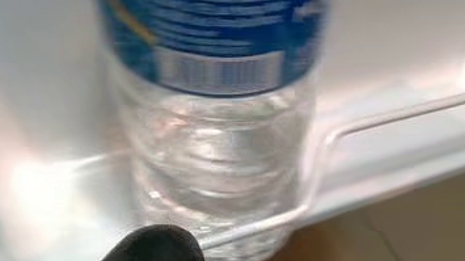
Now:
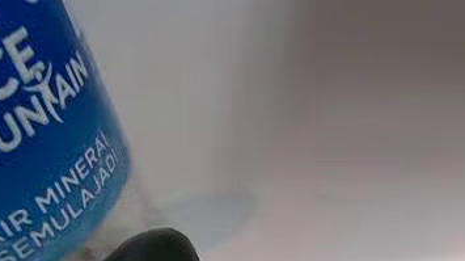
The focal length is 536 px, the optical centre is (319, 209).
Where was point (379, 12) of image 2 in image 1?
out of view
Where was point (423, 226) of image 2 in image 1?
[389, 26]
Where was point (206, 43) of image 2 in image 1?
out of view
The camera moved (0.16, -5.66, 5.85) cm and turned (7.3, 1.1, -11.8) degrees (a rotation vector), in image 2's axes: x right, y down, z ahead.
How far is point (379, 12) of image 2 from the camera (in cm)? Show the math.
Same point in image 1: out of view, so can't triangulate
Estimated depth ≈ 14.1 cm
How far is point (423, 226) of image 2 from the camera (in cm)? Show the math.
Same point in image 1: (389, 26)
Lens distortion: small
With the camera's turn undone = (389, 26) rotated by (-7.3, -1.1, 11.8) degrees = (404, 116)
Disparity in y = 116 - 226 = -110 px
Pixels from centre = 116 - 209 = -93 px
Depth = (focal length · move down - pixels from centre · move ahead) / disparity = (536 · (-5.66) - (-93) · 5.85) / (-110) = (-3033.76 - (-544.05)) / (-110) = -2489.71 / (-110) = 22.6 cm
